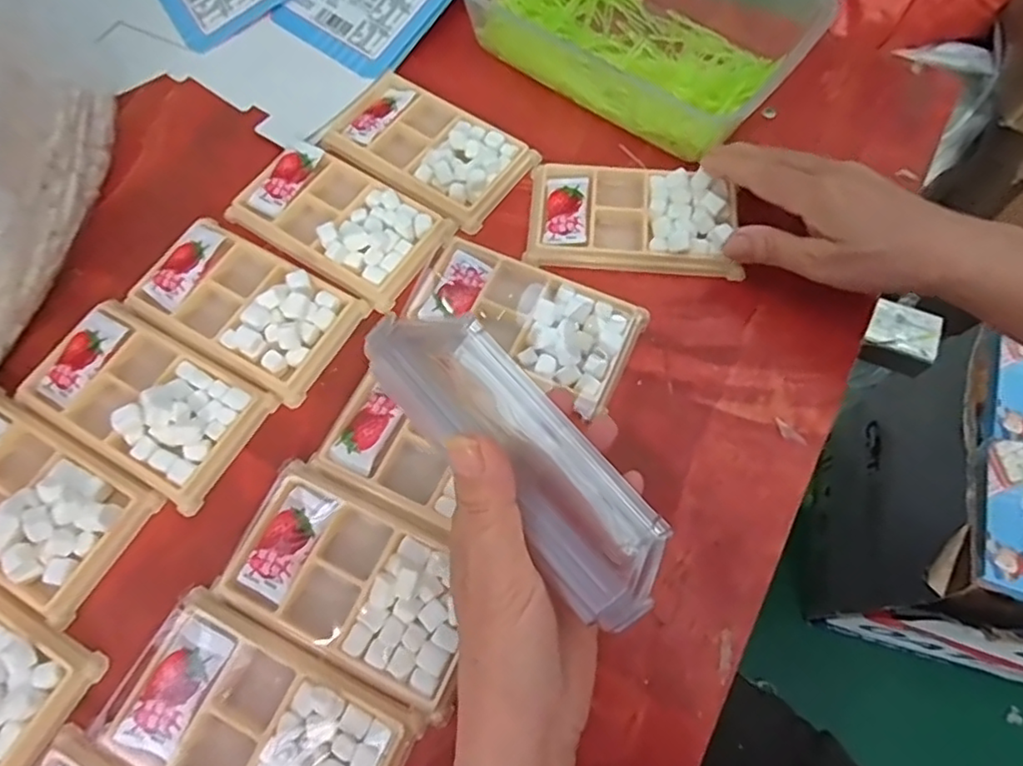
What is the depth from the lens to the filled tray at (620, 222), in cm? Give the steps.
Edges: (523, 254), (744, 271)
Real size across the view ≈ 14.3 cm
Size in pixels = √((744 - 523)² + (271 - 254)²) = 222 px
Focal length ≈ 620 px
Distance from the camera = focal length × real size / size in pixels = 620 × 14.3 / 222 = 39.9 cm
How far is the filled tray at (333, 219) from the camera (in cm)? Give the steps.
Edges: (262, 171), (422, 269)
Real size across the view ≈ 12.4 cm
Size in pixels = √((422 - 262)² + (269 - 171)²) = 188 px
Distance from the camera = focal length × real size / size in pixels = 620 × 12.4 / 188 = 40.9 cm
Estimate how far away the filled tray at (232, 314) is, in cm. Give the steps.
Edges: (163, 254), (332, 358)
Real size across the view ≈ 12.4 cm
Size in pixels = √((332 - 163)² + (358 - 254)²) = 198 px
Distance from the camera = focal length × real size / size in pixels = 620 × 12.4 / 198 = 38.8 cm
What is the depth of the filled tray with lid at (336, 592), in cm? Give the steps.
Edges: (228, 562), (454, 693)
Real size across the view ≈ 13.4 cm
Size in pixels = √((454 - 228)² + (693 - 562)²) = 261 px
Distance from the camera = focal length × real size / size in pixels = 620 × 13.4 / 261 = 31.8 cm
